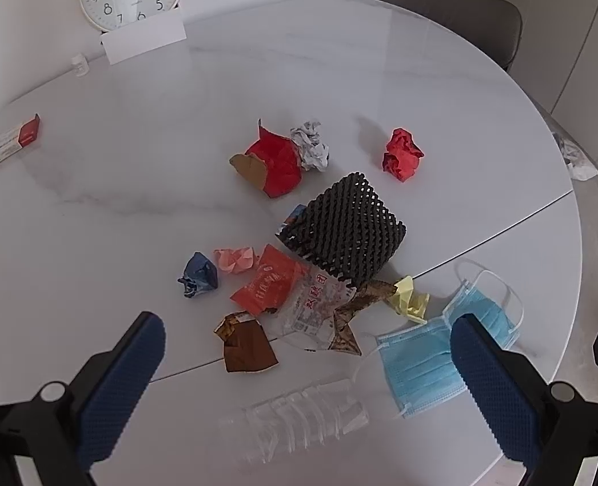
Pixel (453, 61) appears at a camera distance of 24.0 in.
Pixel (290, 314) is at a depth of 14.5 in.
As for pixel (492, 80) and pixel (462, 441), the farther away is pixel (492, 80).
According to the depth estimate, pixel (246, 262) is 14.7 in from the camera.
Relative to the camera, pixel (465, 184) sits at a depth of 17.6 in.
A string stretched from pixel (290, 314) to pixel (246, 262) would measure 2.9 in.
